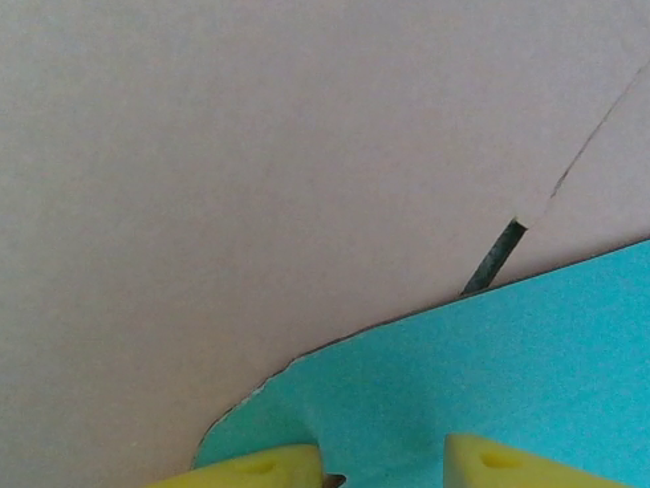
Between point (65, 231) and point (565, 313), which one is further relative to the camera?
point (565, 313)

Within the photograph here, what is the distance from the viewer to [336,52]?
0.233 ft

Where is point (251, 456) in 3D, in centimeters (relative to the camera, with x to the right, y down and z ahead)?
(-1.1, 3.3, 8.0)

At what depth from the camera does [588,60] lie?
0.082 m

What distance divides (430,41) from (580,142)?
0.033 meters

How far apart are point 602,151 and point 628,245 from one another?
0.83 inches

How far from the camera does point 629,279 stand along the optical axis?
0.091m

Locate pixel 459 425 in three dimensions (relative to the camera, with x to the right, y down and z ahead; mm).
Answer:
(25, 34, 94)

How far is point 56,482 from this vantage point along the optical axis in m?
0.078

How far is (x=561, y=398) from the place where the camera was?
0.312ft

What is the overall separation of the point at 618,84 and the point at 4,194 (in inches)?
3.64

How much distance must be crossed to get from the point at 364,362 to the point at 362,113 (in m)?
0.040

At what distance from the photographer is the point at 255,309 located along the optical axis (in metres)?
0.078

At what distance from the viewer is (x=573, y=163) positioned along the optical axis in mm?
87

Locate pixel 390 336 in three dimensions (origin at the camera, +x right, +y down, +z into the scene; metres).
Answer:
(0.011, 0.015, 0.086)

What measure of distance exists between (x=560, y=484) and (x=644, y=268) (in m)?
0.046

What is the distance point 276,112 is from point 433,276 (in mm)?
37

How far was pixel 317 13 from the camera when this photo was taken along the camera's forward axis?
6.9 centimetres

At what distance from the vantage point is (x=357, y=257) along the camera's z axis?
8.1cm
